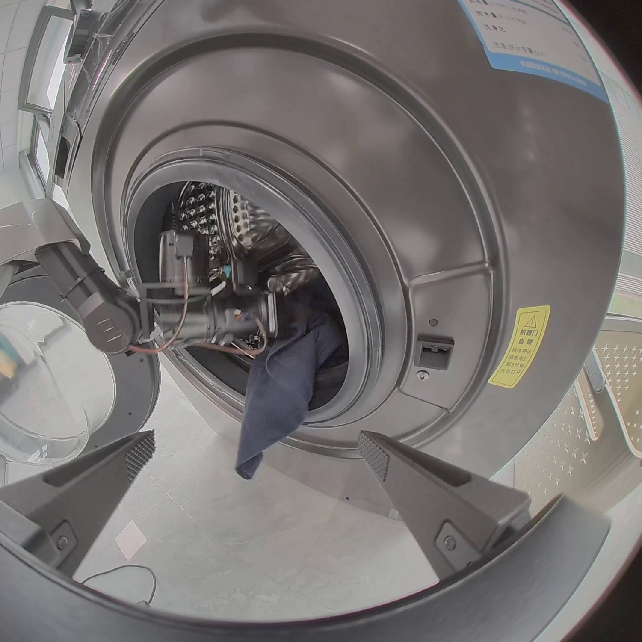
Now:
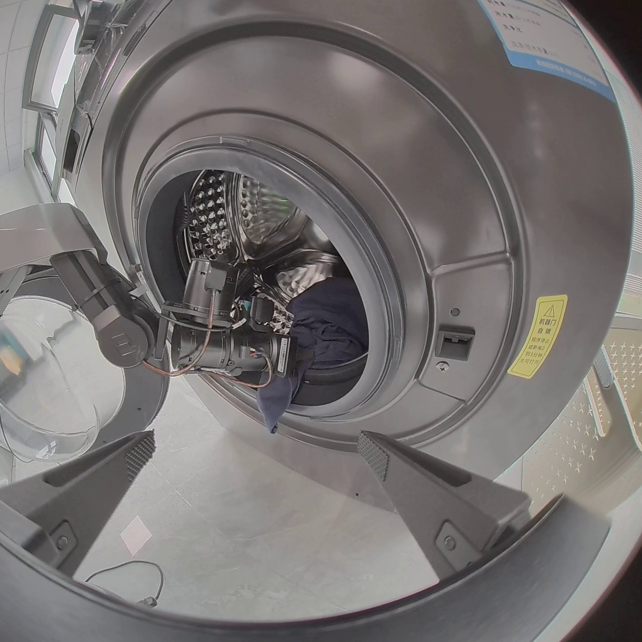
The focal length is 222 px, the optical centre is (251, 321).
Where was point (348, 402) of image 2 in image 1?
[333, 408]
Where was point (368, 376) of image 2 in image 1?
[349, 383]
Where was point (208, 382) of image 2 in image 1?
[198, 387]
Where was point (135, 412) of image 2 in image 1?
[126, 417]
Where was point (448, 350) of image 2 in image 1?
[427, 360]
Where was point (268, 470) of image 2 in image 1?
[260, 474]
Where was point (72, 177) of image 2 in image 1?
[63, 183]
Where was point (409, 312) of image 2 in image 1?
[387, 322]
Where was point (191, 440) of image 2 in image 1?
[183, 444]
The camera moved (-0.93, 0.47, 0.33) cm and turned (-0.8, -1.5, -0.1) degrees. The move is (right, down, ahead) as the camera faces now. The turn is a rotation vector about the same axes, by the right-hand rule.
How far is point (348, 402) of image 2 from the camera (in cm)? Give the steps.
Same point in image 1: (333, 408)
Lens distortion: too large to triangulate
Depth by eye ~ 20.0 cm
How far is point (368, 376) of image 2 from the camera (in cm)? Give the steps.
Same point in image 1: (349, 383)
Lens distortion: too large to triangulate
Depth by eye ~ 16.4 cm
